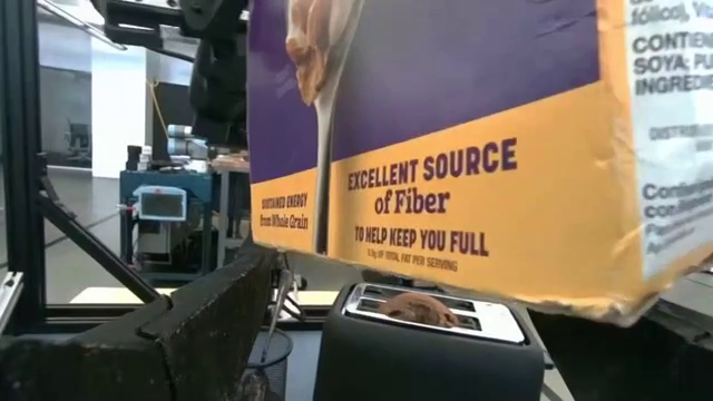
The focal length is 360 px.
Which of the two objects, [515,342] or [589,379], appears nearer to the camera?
[589,379]

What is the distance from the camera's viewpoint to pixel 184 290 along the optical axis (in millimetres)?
76

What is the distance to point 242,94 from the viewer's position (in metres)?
0.308

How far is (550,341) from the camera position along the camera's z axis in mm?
90

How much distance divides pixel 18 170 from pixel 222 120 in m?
0.424

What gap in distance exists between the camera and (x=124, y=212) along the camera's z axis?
2.446 meters

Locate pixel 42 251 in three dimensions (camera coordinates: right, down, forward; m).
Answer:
(-0.513, 0.079, 0.575)

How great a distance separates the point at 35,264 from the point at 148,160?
231.5 cm

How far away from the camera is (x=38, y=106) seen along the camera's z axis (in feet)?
1.749

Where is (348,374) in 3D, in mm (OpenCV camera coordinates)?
(-11, 180, 373)

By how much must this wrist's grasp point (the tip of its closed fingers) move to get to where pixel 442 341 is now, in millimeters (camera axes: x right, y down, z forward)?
(74, 121, 248)

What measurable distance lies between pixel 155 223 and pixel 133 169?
0.408m

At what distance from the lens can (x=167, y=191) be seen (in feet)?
7.979

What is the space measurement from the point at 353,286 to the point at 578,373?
1.295 ft

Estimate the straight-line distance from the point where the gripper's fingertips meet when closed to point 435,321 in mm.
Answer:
303

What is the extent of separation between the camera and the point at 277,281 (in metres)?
0.629

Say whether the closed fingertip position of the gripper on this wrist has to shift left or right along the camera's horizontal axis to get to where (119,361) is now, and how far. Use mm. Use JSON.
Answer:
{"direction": "left", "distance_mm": 44}

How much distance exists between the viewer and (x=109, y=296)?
69.9 cm

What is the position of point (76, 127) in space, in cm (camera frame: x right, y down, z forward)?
(-354.0, -94.1, 443.7)

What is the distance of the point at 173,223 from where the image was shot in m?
2.580

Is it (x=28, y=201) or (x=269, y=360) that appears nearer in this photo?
(x=269, y=360)

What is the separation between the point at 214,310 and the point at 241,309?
0.013m

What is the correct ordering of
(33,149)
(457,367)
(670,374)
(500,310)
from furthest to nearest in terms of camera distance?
(33,149), (500,310), (457,367), (670,374)

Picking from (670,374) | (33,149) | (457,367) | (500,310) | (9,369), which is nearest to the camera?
(9,369)

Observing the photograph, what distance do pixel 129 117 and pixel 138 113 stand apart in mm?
123

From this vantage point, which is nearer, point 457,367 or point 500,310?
point 457,367

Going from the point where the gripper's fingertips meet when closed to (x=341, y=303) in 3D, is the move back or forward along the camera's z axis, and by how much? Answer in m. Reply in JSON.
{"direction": "forward", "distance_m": 0.304}
